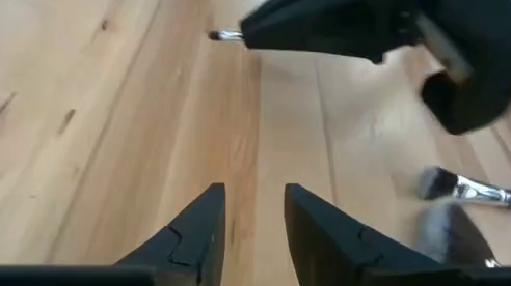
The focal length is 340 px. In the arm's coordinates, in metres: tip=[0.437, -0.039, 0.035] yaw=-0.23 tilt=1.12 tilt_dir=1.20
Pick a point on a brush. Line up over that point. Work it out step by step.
Brush: pixel (442, 183)
Going straight down, the gripper lands at: (221, 257)
Offset right in the image: about 0.136 m
Offset up in the image: about 0.059 m
Image right, in the arm's axes = (cos(yaw), sin(yaw)) = (cos(-0.23), sin(-0.23)) = (0.974, -0.228)
Image up, in the arm's axes = (-sin(yaw), cos(yaw)) = (0.228, 0.974)
Move = offset right * image right + offset up * image up = 0.136 * (0.974, -0.228) + 0.059 * (0.228, 0.974) = (0.146, 0.026) m
New position = tip + move = (0.437, -0.039) + (0.146, 0.026) = (0.583, -0.013) m
Distance to move = sqrt(0.146^2 + 0.026^2) = 0.148 m
Lined up before the move (within 0.02 m)? 0.148 >= 0.02, so no
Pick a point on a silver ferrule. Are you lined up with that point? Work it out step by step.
Silver ferrule: pixel (469, 190)
Going straight down, the gripper lands at: (221, 257)
Offset right in the image: about 0.162 m
Offset up in the image: about 0.062 m
Image right, in the arm's axes = (cos(yaw), sin(yaw)) = (cos(-0.23), sin(-0.23)) = (0.974, -0.228)
Image up, in the arm's axes = (-sin(yaw), cos(yaw)) = (0.228, 0.974)
Move = offset right * image right + offset up * image up = 0.162 * (0.974, -0.228) + 0.062 * (0.228, 0.974) = (0.172, 0.023) m
New position = tip + move = (0.437, -0.039) + (0.172, 0.023) = (0.609, -0.016) m
Distance to move = sqrt(0.172^2 + 0.023^2) = 0.174 m
Lined up (within 0.02 m)? 0.174 >= 0.02, so no
